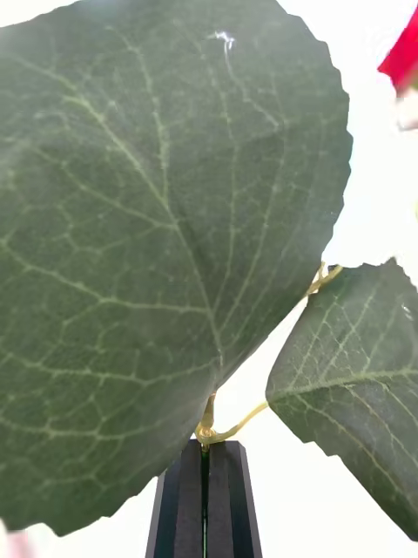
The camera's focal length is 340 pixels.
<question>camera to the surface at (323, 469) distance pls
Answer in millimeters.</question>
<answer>211 mm</answer>
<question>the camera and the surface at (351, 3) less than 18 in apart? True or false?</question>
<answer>true</answer>
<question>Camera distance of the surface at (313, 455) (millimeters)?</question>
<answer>213 mm</answer>
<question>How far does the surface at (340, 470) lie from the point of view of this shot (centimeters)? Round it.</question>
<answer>21 cm</answer>
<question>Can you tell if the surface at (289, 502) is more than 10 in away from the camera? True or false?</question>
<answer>false</answer>
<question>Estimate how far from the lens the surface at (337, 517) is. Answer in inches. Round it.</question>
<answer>8 in</answer>
